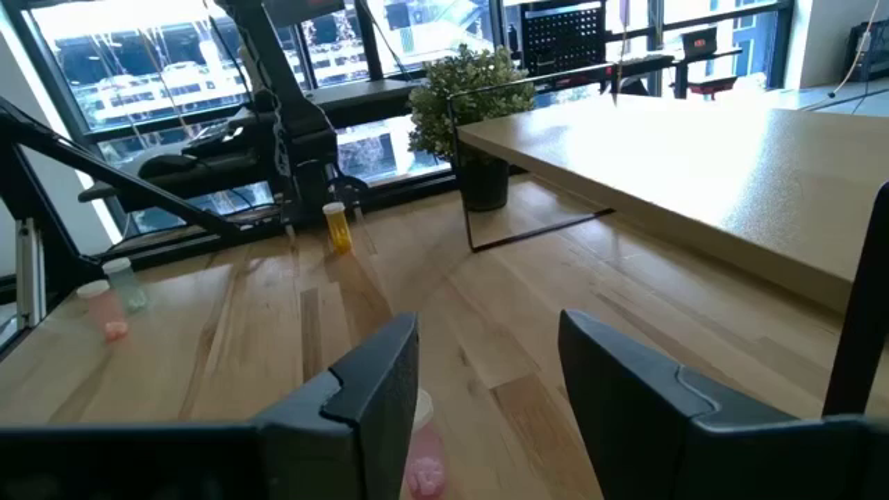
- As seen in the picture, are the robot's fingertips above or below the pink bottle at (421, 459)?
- above
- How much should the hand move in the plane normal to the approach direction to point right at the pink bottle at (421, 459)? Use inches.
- left by 1.2 inches / down by 6.6 inches
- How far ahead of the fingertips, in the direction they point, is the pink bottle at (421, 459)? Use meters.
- 0.123 meters
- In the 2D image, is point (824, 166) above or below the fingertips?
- above
